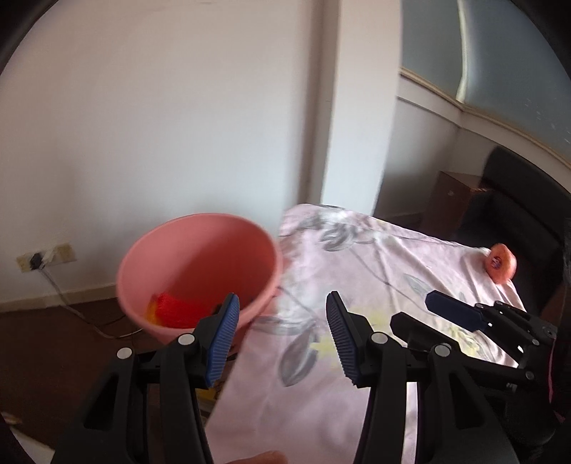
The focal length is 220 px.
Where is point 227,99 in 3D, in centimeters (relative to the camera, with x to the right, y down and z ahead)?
(-17.1, -43.0, 54.8)

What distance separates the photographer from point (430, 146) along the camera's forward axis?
1.14m

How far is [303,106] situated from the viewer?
64.4 cm

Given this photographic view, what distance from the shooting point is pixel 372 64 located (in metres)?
0.50

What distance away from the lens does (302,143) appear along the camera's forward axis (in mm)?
731

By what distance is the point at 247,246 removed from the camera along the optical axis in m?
0.36

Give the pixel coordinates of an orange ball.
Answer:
(501, 262)

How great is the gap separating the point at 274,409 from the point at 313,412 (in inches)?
1.46

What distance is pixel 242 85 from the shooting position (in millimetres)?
536

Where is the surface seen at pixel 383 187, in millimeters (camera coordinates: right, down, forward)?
(599, -330, 1210)

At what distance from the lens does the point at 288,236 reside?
38.1 centimetres

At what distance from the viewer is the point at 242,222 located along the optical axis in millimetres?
350

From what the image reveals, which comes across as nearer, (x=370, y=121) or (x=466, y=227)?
(x=370, y=121)

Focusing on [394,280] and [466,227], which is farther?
[466,227]

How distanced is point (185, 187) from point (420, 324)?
2.397 ft

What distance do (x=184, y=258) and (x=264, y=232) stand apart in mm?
164

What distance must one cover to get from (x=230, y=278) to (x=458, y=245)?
489mm

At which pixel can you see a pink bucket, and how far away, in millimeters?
[200,264], 389 millimeters

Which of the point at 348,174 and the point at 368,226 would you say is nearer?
the point at 368,226
